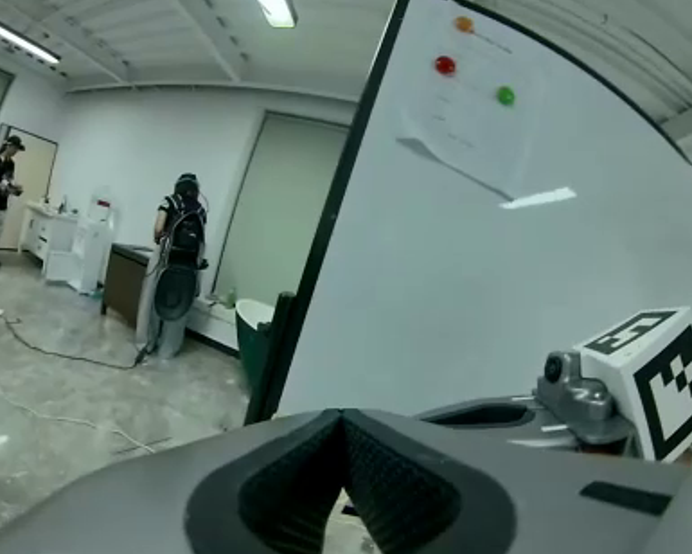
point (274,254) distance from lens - 2.6 metres
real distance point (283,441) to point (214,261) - 2.9 metres
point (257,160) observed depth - 2.6 metres
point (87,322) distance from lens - 2.0 metres
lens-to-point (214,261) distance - 2.6 metres
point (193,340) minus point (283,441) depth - 2.5 metres
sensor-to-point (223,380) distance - 2.1 metres
